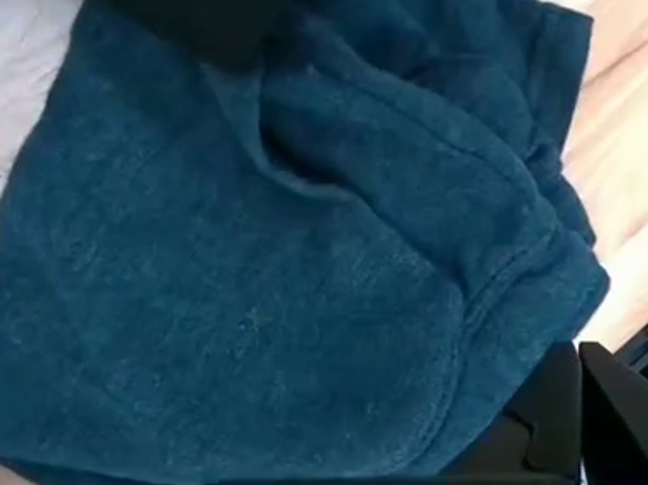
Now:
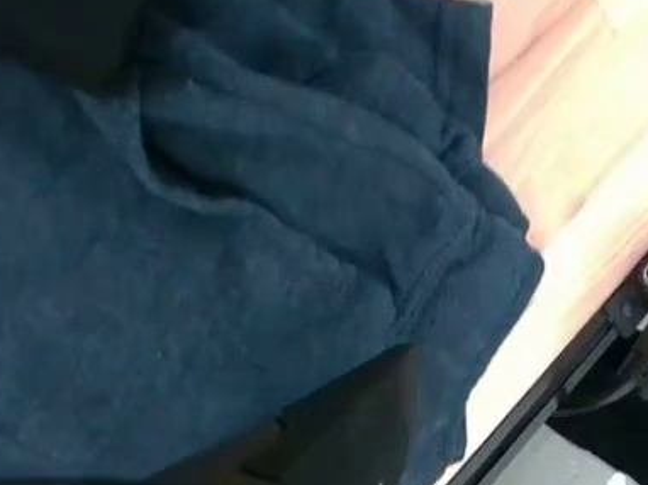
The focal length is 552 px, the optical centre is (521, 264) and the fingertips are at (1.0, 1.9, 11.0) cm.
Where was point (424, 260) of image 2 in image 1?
[498, 264]
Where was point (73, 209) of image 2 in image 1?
[180, 176]
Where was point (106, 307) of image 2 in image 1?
[198, 274]
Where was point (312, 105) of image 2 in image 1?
[421, 104]
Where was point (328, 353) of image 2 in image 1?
[396, 344]
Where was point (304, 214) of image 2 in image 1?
[394, 207]
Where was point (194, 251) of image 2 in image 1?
[283, 230]
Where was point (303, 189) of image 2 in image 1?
[398, 183]
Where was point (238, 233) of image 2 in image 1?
[327, 217]
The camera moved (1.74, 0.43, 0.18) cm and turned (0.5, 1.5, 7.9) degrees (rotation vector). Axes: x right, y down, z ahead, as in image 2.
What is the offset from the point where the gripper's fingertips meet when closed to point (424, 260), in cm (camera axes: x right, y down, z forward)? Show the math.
In image 1: (498, 264)
Lens distortion: small
With the camera's turn undone = (498, 264) rotated by (-0.5, -1.5, -7.9) degrees = (484, 273)
Parallax in x = 484 - 424 = 60 px
Pixels from centre = 484 - 521 = -37 px
Depth = (focal length * move right - pixels from centre * move ahead) / parallax = (552 * 1.74 - (-37) * 0.18) / 60 = (960.48 - (-6.66)) / 60 = 967.14 / 60 = 16.1 cm
Right of the camera = (x - centre x) * depth / focal length = (424 - 521) * 16.1 / 552 = -2.8 cm
Down from the camera = (y - centre y) * depth / focal length = (260 - 264) * 16.1 / 552 = -0.1 cm
Offset = (right, down, depth) - fingertips = (-2.8, -0.1, 16.1) - (1.0, 1.9, 11.0) = (-3.8, -2.0, 5.1) cm
Between the fingers? no
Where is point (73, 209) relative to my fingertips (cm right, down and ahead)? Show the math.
In image 1: (180, 176)
Lens distortion: small
With the camera's turn undone = (180, 176) rotated by (-0.5, -1.5, -7.9) degrees = (151, 229)
Parallax in x = 151 - 73 = 78 px
Pixels from centre = 151 - 521 = -370 px
Depth = (focal length * move right - pixels from centre * move ahead) / parallax = (552 * 1.74 - (-370) * 0.18) / 78 = (960.48 - (-66.6)) / 78 = 1027.08 / 78 = 13.2 cm
Right of the camera ~ -10.9 cm
Down from the camera ~ -1.3 cm
Offset = (right, down, depth) - fingertips = (-10.9, -1.3, 13.2) - (1.0, 1.9, 11.0) = (-11.9, -3.2, 2.2) cm
Between the fingers? no
